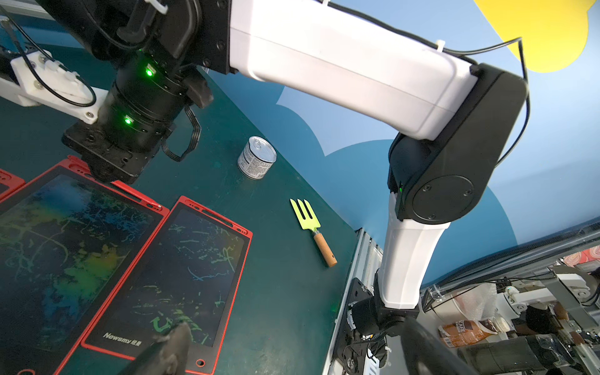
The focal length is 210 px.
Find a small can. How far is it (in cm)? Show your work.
Location: (257, 158)
Opposite edges: (244, 173), (267, 142)
Apparent span = √((267 − 244)² + (173 − 142)²) = 39 px
Physical span ≈ 8.7 cm
Distance from the camera = focal length × physical span / apparent span = 210 × 8.7 / 39 = 46.8 cm
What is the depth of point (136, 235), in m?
0.29
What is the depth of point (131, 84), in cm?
17.7
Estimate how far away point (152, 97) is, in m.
0.18
